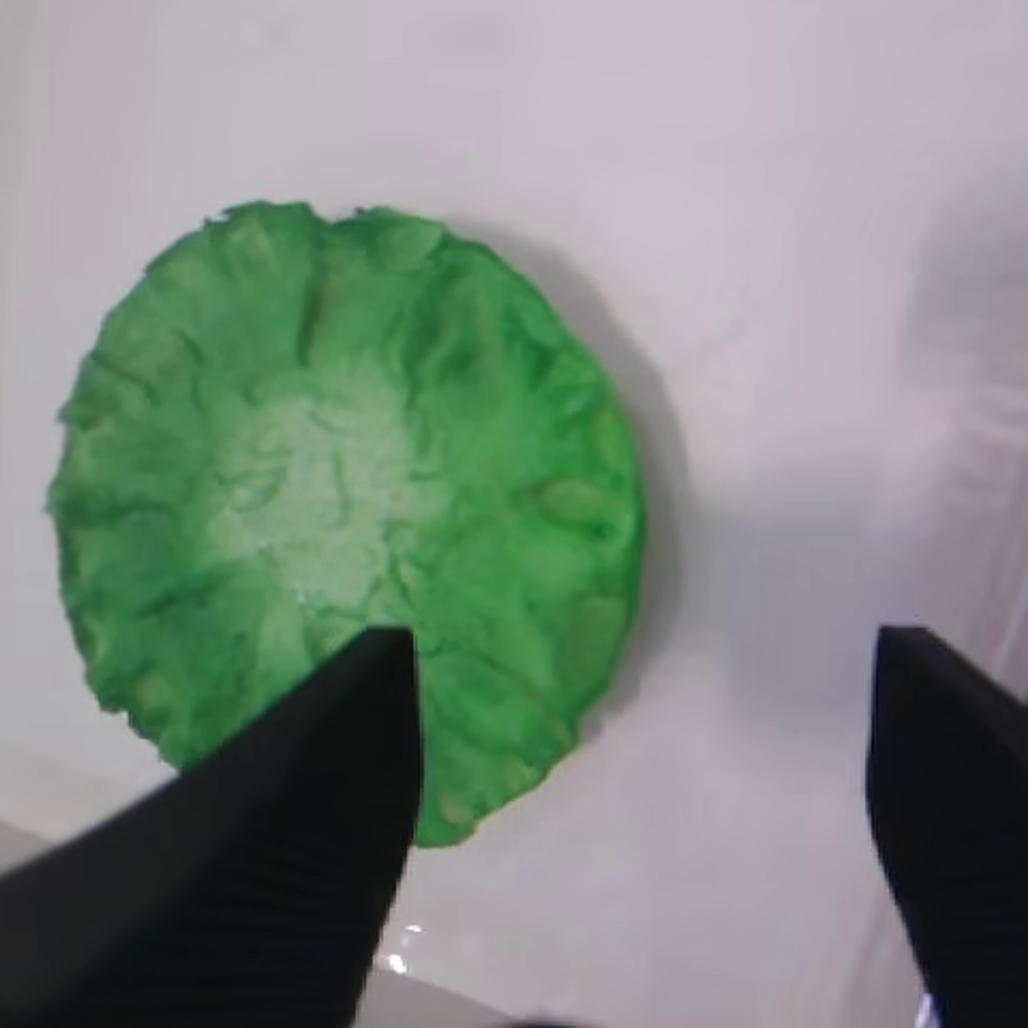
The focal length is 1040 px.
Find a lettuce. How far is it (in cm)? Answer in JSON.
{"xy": [354, 506], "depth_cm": 19.4}
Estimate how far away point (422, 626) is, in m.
0.192
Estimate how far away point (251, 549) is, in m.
0.197
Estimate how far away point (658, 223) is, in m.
0.200
